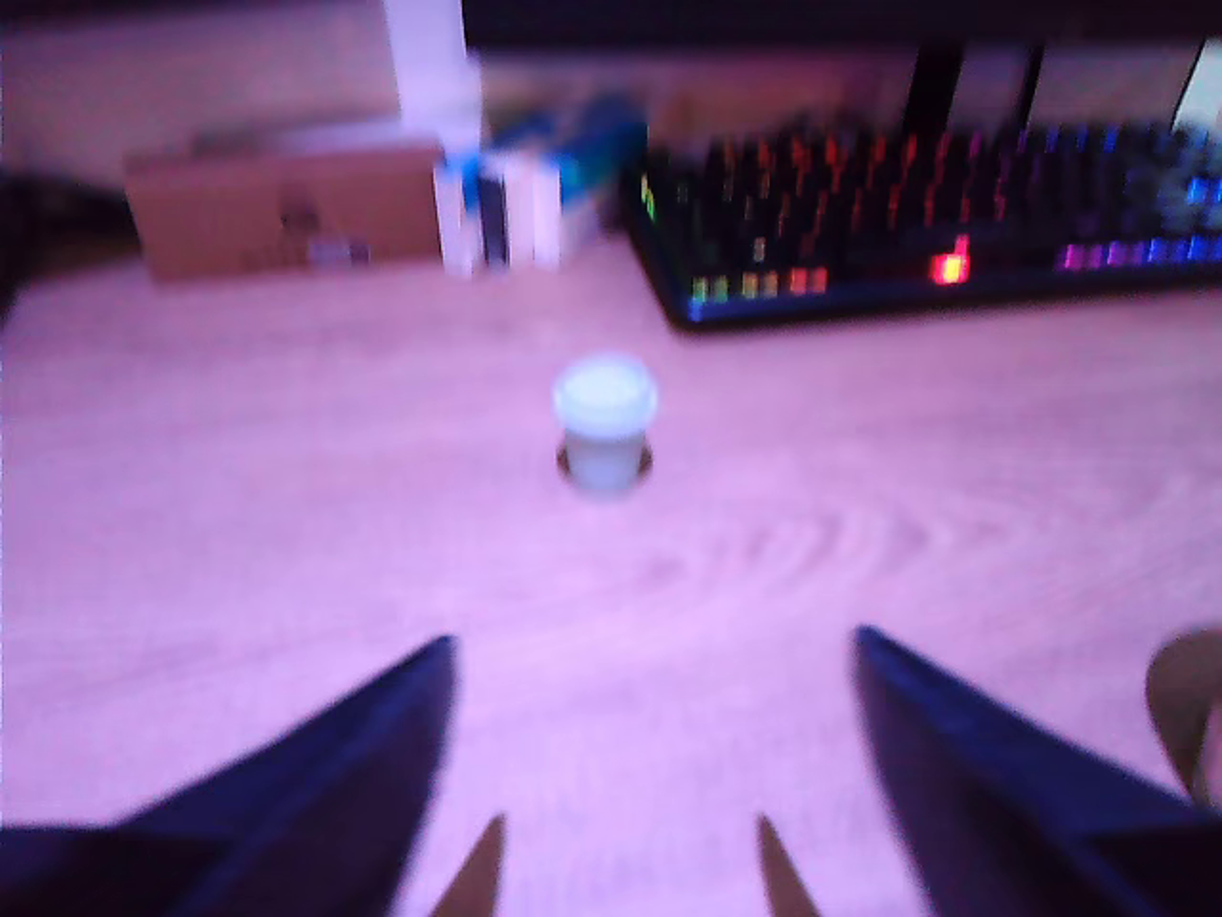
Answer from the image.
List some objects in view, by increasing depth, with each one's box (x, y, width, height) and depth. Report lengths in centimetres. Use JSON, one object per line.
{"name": "small white cup", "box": [554, 353, 105, 140], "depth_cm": 29.0}
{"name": "brown cardboard box", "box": [126, 138, 315, 143], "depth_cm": 40.9}
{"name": "black backlit keyboard", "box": [622, 124, 600, 205], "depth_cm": 41.0}

